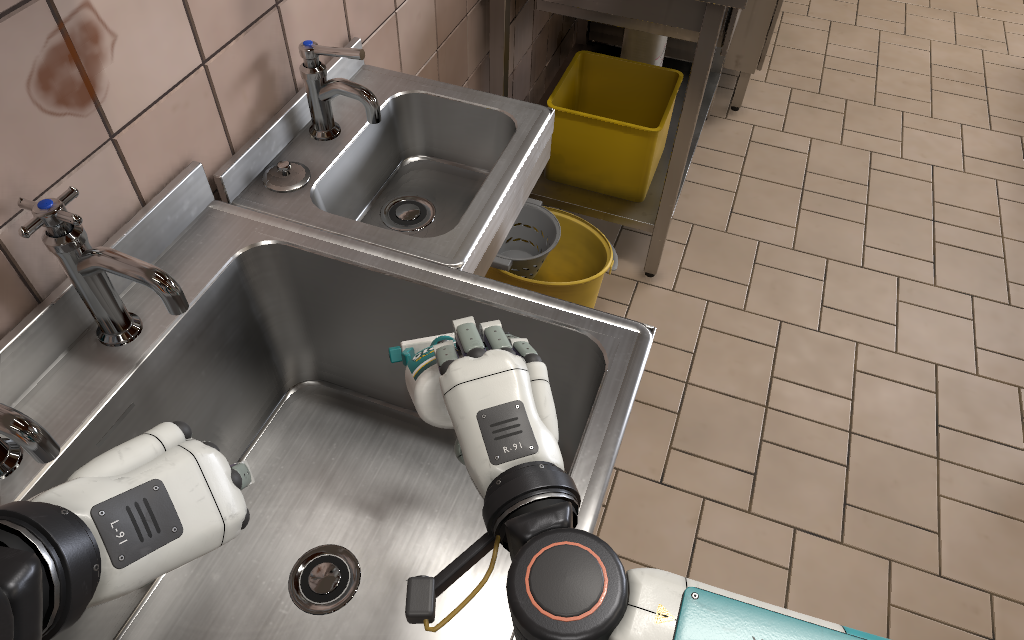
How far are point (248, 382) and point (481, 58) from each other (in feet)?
3.804

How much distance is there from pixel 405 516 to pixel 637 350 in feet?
1.328

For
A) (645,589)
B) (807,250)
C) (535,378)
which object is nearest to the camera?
(645,589)

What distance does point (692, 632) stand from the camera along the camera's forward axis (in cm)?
39.3

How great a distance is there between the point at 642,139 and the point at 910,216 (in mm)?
1070

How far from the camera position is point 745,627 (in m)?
0.392

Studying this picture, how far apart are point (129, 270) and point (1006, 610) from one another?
1.782m

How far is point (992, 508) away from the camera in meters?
1.701

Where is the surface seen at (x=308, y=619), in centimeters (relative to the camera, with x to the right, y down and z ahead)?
(-25.2, 37.0, 90.0)

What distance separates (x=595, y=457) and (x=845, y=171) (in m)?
2.173

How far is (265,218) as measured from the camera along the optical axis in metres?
0.953

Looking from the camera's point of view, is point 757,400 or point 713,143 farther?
point 713,143

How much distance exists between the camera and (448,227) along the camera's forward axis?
46.19 inches

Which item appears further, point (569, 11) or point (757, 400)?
point (757, 400)

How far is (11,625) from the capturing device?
29.3 cm

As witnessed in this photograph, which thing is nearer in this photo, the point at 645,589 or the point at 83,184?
the point at 645,589

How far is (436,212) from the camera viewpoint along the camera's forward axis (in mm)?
1196

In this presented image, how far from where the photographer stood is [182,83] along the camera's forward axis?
885 mm

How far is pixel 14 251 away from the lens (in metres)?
0.729

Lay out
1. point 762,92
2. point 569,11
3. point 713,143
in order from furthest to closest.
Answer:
point 762,92
point 713,143
point 569,11

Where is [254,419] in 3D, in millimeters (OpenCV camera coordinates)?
(-371, 143, 1049)

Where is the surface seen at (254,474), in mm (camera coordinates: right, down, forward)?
(-363, 218, 1026)

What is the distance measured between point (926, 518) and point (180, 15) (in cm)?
177.7
